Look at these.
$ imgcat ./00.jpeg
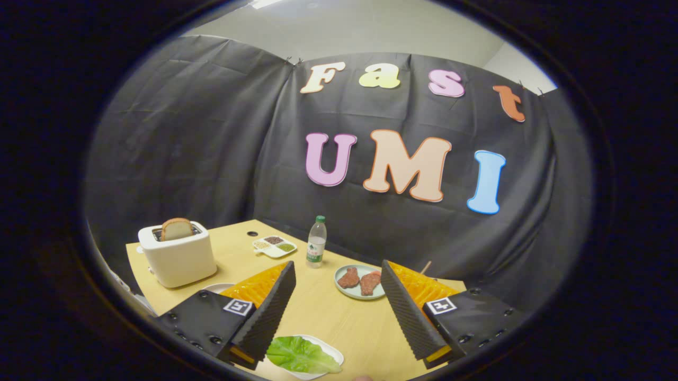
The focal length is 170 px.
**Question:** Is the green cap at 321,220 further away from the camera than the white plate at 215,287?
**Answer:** Yes.

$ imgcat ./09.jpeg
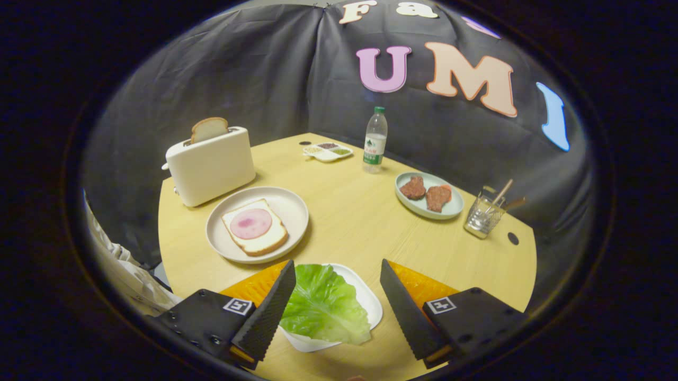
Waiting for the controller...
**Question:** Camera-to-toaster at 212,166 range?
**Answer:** 31.2 centimeters.

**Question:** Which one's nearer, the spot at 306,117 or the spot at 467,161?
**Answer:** The spot at 467,161.

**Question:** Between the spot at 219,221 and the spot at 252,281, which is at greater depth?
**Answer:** The spot at 219,221.

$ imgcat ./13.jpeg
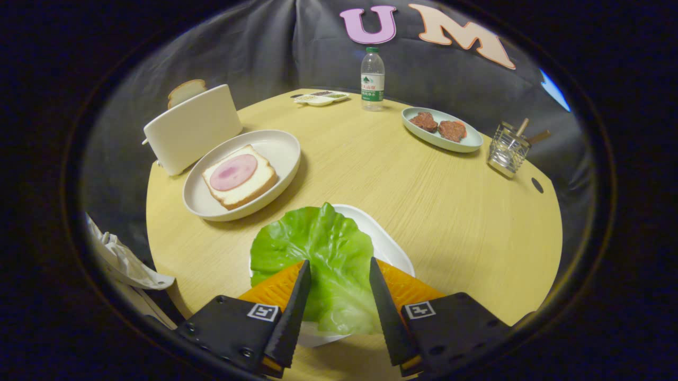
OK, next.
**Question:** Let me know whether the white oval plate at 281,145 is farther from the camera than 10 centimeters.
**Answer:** Yes.

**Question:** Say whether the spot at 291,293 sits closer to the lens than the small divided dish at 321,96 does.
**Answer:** Yes.

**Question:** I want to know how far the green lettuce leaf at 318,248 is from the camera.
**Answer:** 15.5 centimeters.

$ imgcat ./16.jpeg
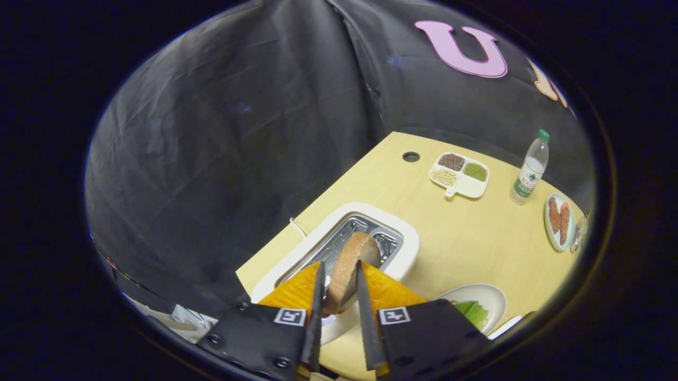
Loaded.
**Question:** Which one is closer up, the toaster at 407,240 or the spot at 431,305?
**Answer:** The spot at 431,305.

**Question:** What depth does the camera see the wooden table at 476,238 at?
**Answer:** 27.5 centimeters.

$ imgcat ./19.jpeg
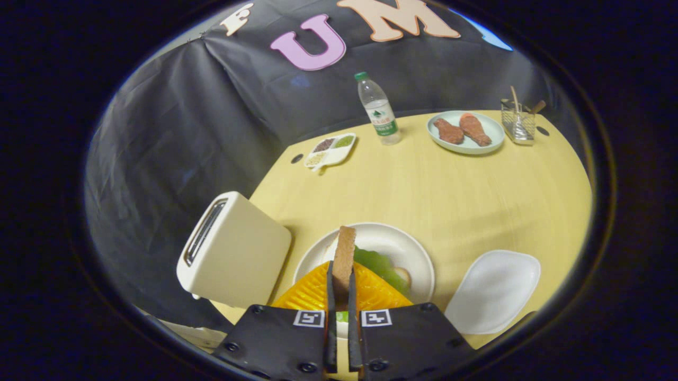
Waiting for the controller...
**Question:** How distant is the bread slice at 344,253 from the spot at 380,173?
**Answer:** 29.2 centimeters.

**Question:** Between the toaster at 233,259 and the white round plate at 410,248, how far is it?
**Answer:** 26.6 centimeters.

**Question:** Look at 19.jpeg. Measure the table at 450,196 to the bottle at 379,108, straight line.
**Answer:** 27.5 centimeters.

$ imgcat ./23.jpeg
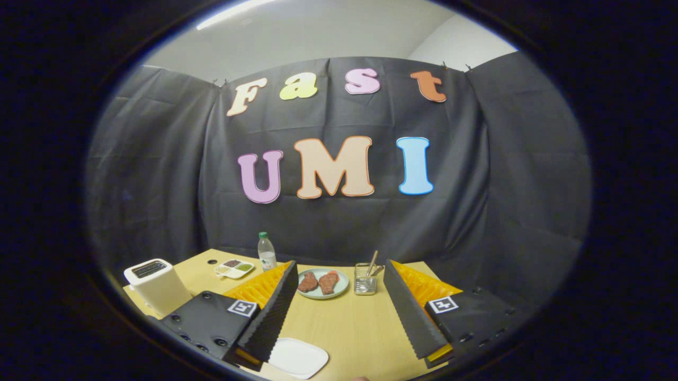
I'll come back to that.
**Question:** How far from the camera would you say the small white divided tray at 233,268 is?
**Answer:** 58.9 centimeters.

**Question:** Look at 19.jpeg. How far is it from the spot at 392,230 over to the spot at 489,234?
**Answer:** 16.6 centimeters.

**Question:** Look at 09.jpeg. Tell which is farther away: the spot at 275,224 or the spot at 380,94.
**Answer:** The spot at 380,94.

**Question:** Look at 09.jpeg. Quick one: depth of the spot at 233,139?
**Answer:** 32.4 centimeters.

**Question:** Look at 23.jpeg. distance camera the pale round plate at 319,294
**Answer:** 49.6 centimeters.

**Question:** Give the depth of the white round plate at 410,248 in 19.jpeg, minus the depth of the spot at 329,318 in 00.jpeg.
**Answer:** -13.2 centimeters.

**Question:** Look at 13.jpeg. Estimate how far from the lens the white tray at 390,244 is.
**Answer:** 17.0 centimeters.

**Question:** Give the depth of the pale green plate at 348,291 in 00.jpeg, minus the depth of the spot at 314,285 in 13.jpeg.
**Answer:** 32.7 centimeters.

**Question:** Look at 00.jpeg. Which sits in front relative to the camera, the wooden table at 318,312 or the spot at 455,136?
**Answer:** The wooden table at 318,312.

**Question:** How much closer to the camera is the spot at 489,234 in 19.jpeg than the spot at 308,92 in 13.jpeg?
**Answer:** 45.7 centimeters.

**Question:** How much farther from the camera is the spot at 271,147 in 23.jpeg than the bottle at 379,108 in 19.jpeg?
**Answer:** 47.3 centimeters.

